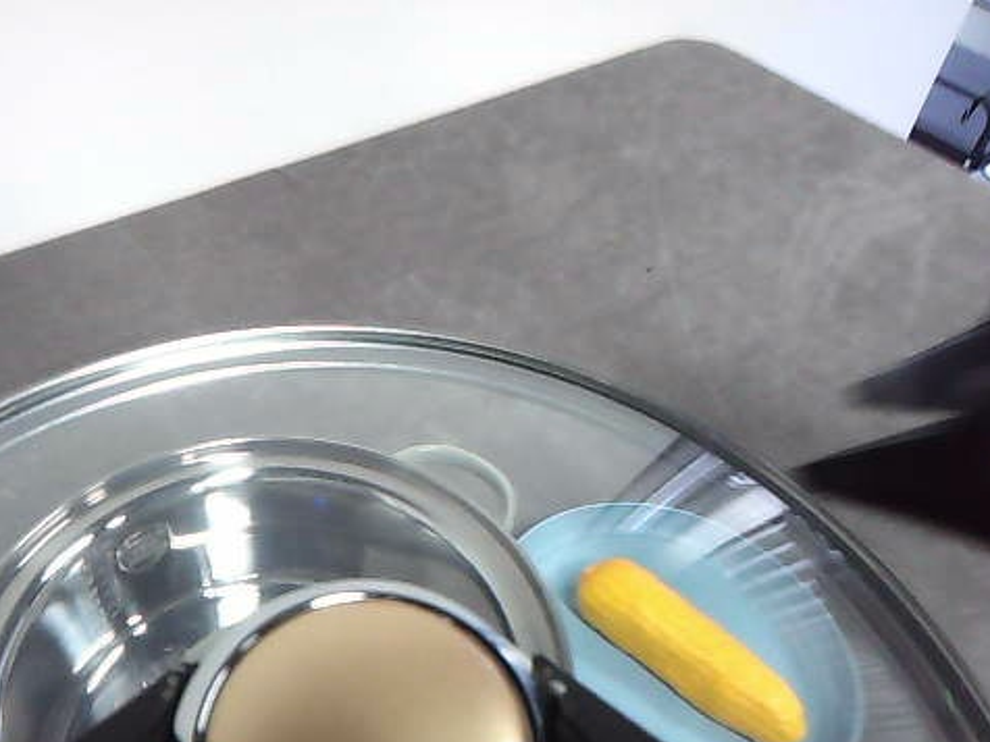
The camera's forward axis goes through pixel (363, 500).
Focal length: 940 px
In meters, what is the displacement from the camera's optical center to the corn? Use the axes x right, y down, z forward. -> (0.172, 0.079, 0.495)
